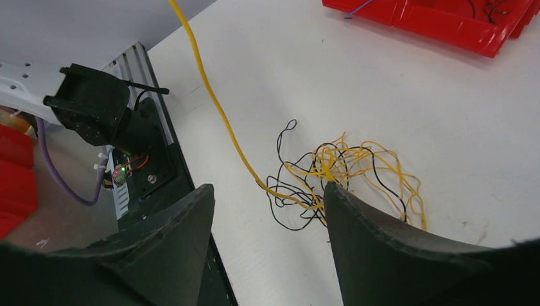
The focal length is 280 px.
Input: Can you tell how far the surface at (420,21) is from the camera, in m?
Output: 0.322 m
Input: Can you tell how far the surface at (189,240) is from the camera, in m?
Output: 0.104 m
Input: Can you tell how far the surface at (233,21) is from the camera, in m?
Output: 0.531 m
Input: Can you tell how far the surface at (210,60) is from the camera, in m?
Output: 0.502 m
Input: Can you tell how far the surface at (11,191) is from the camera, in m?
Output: 0.474 m
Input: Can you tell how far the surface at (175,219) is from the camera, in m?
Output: 0.093 m
